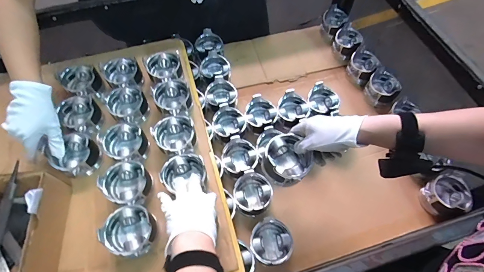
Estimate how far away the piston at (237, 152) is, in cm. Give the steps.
Endpoints: (237, 135), (237, 174)
True span ≈ 9.2 cm
Apparent span = 174 − 135 = 39 px
Focal length ≈ 270 px
Distance = focal length × true span ÷ apparent span = 270 × 9.2 ÷ 39 = 63.7 cm
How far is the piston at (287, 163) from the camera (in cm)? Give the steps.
Endpoints: (260, 161), (313, 161)
True span ≈ 9.6 cm
Apparent span = 313 − 260 = 53 px
Distance = focal length × true span ÷ apparent span = 270 × 9.6 ÷ 53 = 48.9 cm
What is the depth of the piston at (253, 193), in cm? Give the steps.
Endpoints: (254, 171), (254, 216)
True span ≈ 10.2 cm
Apparent span = 216 − 171 = 45 px
Distance = focal length × true span ÷ apparent span = 270 × 10.2 ÷ 45 = 61.2 cm
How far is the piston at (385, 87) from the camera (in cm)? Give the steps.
Endpoints: (392, 74), (370, 104)
True span ≈ 10.7 cm
Apparent span = √((392 − 370)² + (104 − 74)²) = 37 px
Distance = focal length × true span ÷ apparent span = 270 × 10.7 ÷ 37 = 78.1 cm
